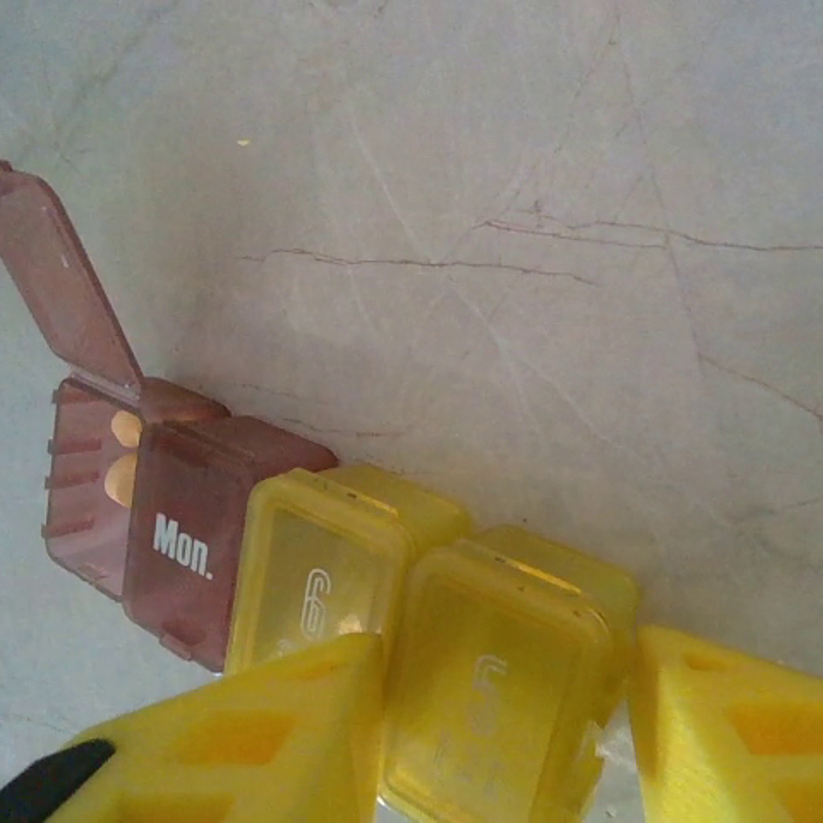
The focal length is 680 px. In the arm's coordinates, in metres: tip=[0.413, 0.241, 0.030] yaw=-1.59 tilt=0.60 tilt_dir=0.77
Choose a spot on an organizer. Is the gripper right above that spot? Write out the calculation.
Organizer: pixel (319, 563)
Spot straight below the gripper: (501, 667)
Error right in the image ≈ -0.025 m
Error up in the image ≈ 0.014 m
Image right, in the arm's axes = (cos(yaw), sin(yaw)) = (cos(-1.59), sin(-1.59)) = (-0.019, -1.000)
Image up, in the arm's axes = (-sin(yaw), cos(yaw)) = (1.000, -0.019)
Move = error right * image right + error up * image up = -0.025 * (-0.019, -1.000) + 0.014 * (1.000, -0.019) = (0.014, 0.025) m
New position = tip + move = (0.413, 0.241) + (0.014, 0.025) = (0.427, 0.266) m
Length of the move = sqrt(0.014^2 + 0.025^2) = 0.029 m
Lined up (within 0.02 m)? 0.029 >= 0.02, so no
